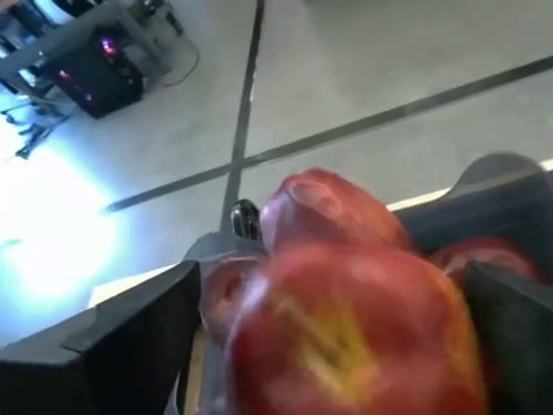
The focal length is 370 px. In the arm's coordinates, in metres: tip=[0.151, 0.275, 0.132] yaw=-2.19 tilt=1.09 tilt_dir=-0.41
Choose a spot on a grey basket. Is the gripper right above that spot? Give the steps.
Grey basket: pixel (516, 189)
Going straight down, the gripper lands at: (335, 276)
Offset right in the image: about 0.074 m
Offset up in the image: about 0.065 m
Image right, in the arm's axes = (cos(yaw), sin(yaw)) = (cos(-2.19), sin(-2.19)) = (-0.580, -0.814)
Image up, in the arm's axes = (-sin(yaw), cos(yaw)) = (0.814, -0.580)
Move = offset right * image right + offset up * image up = 0.074 * (-0.580, -0.814) + 0.065 * (0.814, -0.580) = (0.010, -0.098) m
Goal = tip + move = (0.151, 0.275) + (0.010, -0.098) = (0.161, 0.177) m
Distance to move = sqrt(0.010^2 + (-0.098)^2) = 0.099 m
Lined up (within 0.02 m)? 0.099 >= 0.02, so no
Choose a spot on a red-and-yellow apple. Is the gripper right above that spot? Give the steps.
Red-and-yellow apple: pixel (345, 329)
Going straight down, the gripper lands at: (335, 276)
Offset right in the image: about 0.008 m
Offset up in the image: about -0.026 m
Image right, in the arm's axes = (cos(yaw), sin(yaw)) = (cos(-2.19), sin(-2.19)) = (-0.580, -0.814)
Image up, in the arm's axes = (-sin(yaw), cos(yaw)) = (0.814, -0.580)
Move = offset right * image right + offset up * image up = 0.008 * (-0.580, -0.814) + (-0.026) * (0.814, -0.580) = (-0.026, 0.009) m
Goal = tip + move = (0.151, 0.275) + (-0.026, 0.009) = (0.125, 0.284) m
Distance to move = sqrt((-0.026)^2 + 0.009^2) = 0.028 m
Lined up (within 0.02 m)? 0.028 >= 0.02, so no
